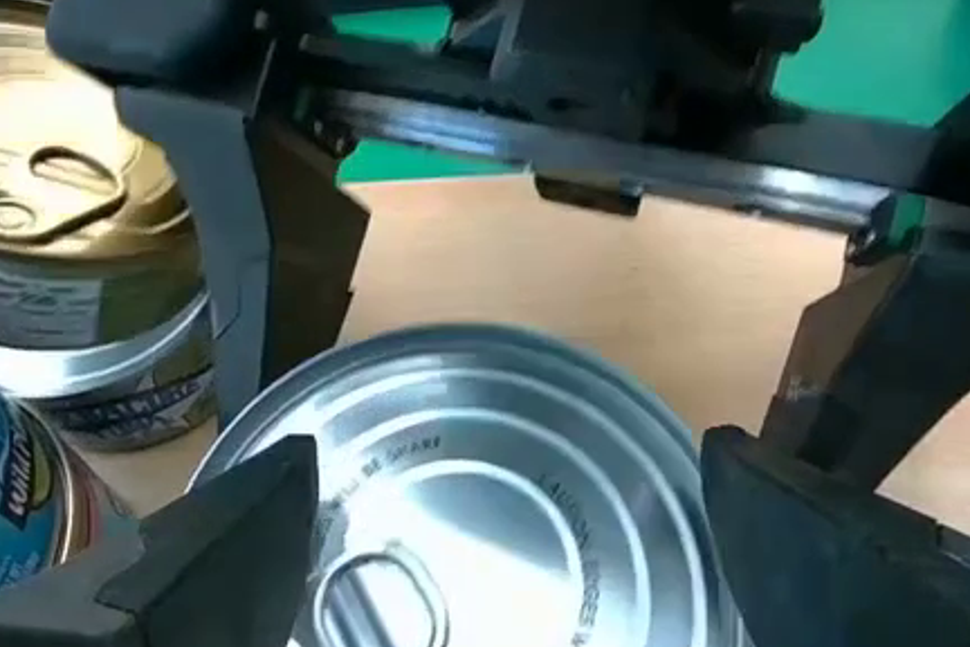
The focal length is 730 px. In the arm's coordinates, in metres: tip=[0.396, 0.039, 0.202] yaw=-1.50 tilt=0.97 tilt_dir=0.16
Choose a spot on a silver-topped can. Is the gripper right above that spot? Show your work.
Silver-topped can: at (463, 486)
Where the gripper would land: (521, 512)
Gap right in the picture ≈ -0.010 m
Gap up in the picture ≈ 0.005 m
Picture right, in the arm's axes = (cos(yaw), sin(yaw)) = (cos(-1.50), sin(-1.50)) = (0.071, -0.997)
Picture up, in the arm's axes = (-sin(yaw), cos(yaw)) = (0.997, 0.071)
Move = gap right × picture right + gap up × picture up = -0.010 × (0.071, -0.997) + 0.005 × (0.997, 0.071) = (0.004, 0.010) m
Goal = tip + move = (0.396, 0.039) + (0.004, 0.010) = (0.400, 0.049) m
Length of the move = √(0.004² + 0.010²) = 0.011 m
Lined up (within 0.02 m)? 0.011 < 0.02, so yes
